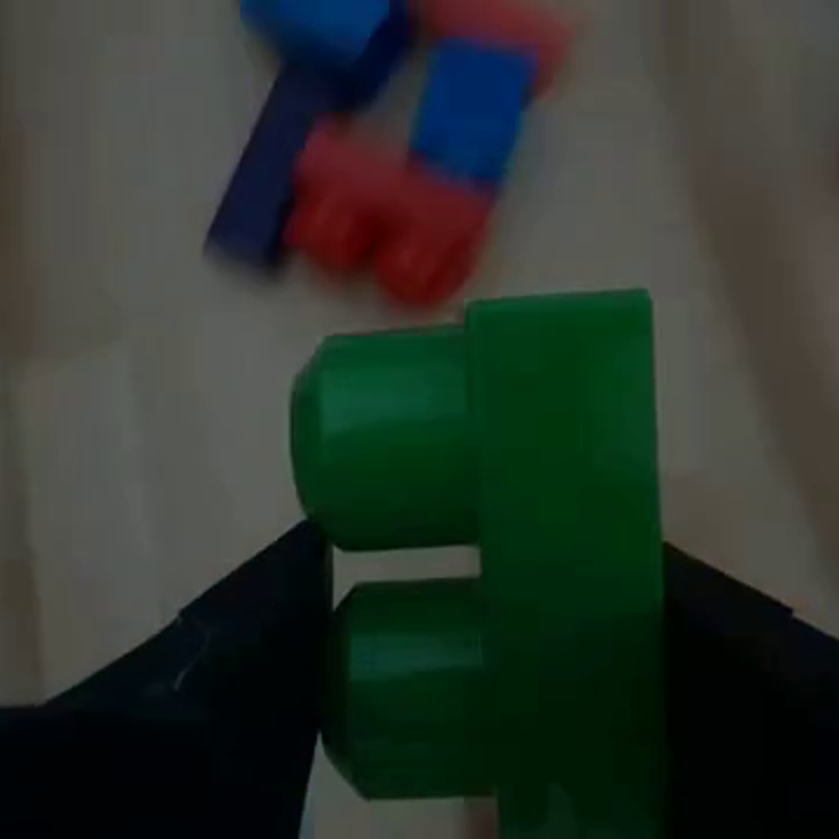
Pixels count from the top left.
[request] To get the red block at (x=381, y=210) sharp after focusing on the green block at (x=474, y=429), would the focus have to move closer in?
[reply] no
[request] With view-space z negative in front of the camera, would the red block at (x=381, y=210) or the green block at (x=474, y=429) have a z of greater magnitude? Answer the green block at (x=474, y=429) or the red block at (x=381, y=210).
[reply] the red block
